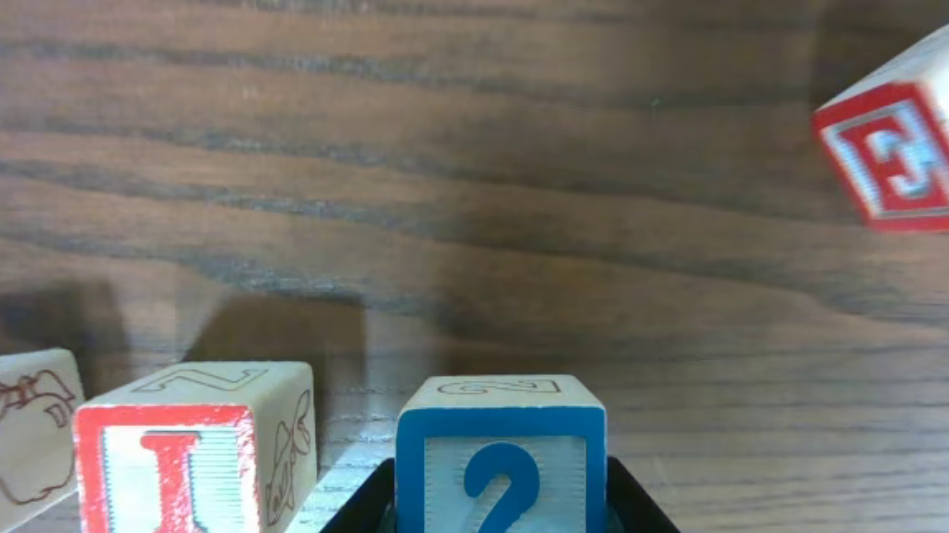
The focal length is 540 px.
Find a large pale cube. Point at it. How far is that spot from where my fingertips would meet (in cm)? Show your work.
Where the fingertips would meet: at (491, 487), depth ~ 9.5 cm
Large pale cube: at (23, 396), depth ~ 10.3 cm
Forward = object depth - fingertip depth = 10.3 - 9.5 = 0.8 cm
Right of the fingertips ~ -9.1 cm
Down from the fingertips ~ -1.4 cm
Straight-line distance = sqrt(forward**2 + right**2 + down**2) = sqrt(0.8**2 + (-9.1)**2 + (-1.4)**2) = 9.2 cm
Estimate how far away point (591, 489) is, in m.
0.077
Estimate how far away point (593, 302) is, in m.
0.118
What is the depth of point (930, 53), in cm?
8.9
